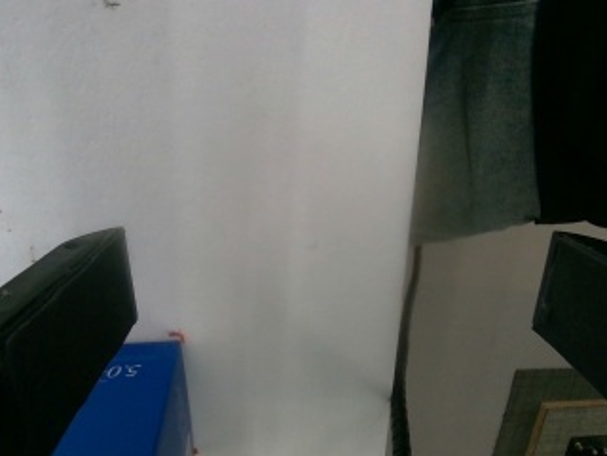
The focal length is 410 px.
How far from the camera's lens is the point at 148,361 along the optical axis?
236 mm

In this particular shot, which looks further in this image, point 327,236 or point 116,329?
point 327,236

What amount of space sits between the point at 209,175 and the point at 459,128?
10.54 inches

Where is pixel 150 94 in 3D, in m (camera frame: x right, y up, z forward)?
(-0.079, 0.069, 0.210)

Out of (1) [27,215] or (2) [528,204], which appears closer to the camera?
(1) [27,215]

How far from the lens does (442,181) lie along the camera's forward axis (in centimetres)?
42.5

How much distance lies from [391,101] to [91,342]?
0.658ft

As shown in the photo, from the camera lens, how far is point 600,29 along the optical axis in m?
0.309

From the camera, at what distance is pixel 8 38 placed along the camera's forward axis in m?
0.192

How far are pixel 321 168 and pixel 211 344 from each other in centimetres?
13.1

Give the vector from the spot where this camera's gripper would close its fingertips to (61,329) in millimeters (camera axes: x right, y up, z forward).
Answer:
(-46, -9, -48)

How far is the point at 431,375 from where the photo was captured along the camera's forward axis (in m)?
1.090

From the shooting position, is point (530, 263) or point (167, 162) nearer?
point (167, 162)

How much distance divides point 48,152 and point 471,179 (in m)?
0.364

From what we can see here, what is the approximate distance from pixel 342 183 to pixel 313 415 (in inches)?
6.54

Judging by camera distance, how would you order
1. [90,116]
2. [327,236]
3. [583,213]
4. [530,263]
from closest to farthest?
1. [90,116]
2. [327,236]
3. [583,213]
4. [530,263]

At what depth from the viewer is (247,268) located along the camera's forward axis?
24.8cm

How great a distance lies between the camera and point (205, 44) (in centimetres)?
20.6

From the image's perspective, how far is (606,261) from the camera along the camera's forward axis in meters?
0.076

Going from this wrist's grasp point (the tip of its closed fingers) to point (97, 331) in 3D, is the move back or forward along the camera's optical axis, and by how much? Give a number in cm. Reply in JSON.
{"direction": "back", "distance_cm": 3.8}

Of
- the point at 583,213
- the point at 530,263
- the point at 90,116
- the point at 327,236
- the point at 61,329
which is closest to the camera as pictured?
the point at 61,329

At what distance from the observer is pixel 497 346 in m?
1.097

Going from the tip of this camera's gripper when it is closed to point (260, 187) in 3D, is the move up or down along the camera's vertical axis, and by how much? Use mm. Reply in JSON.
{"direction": "up", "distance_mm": 31}

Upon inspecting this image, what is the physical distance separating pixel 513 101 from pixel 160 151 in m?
0.304

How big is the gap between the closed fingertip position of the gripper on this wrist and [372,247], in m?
0.147

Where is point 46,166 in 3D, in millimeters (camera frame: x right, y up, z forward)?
(-136, 33, 213)

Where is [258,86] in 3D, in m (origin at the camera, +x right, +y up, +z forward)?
(-0.024, 0.075, 0.217)
